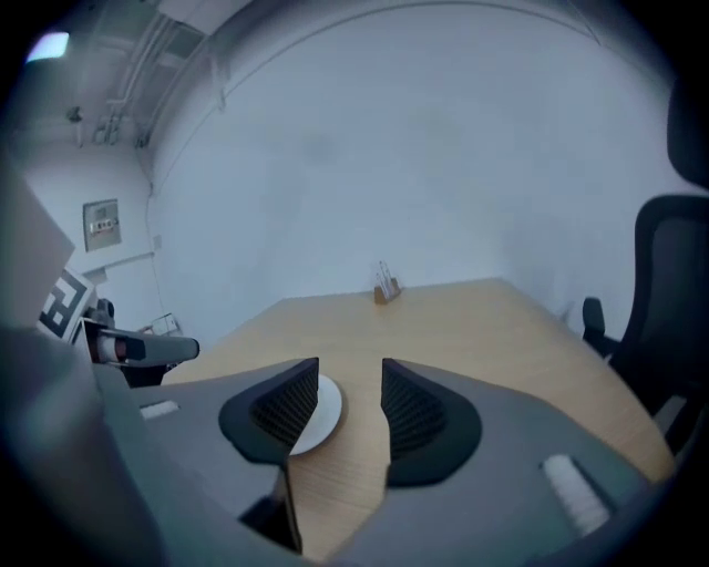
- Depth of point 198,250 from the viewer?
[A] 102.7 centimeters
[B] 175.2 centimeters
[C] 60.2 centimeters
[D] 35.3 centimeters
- A
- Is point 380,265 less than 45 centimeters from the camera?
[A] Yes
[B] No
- B
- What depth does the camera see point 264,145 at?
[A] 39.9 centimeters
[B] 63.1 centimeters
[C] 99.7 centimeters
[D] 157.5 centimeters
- B
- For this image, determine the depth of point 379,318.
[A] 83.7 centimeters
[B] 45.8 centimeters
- B
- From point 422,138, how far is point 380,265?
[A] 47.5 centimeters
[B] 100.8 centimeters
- A
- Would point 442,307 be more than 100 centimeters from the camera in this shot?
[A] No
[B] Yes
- A
